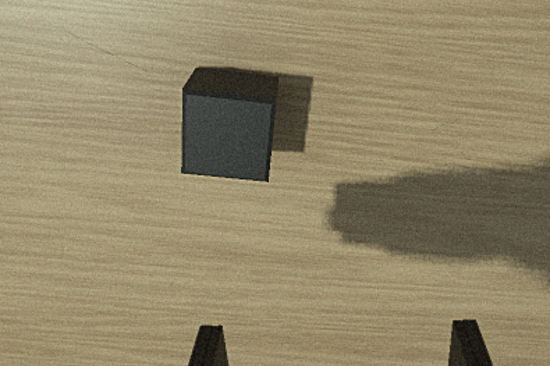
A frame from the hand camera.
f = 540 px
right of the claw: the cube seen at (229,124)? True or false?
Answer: False
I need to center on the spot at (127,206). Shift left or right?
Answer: Left
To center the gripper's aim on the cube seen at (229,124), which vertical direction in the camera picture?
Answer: Up
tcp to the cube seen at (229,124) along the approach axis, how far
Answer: 5.7 centimetres
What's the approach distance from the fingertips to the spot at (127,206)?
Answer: 8.3 centimetres
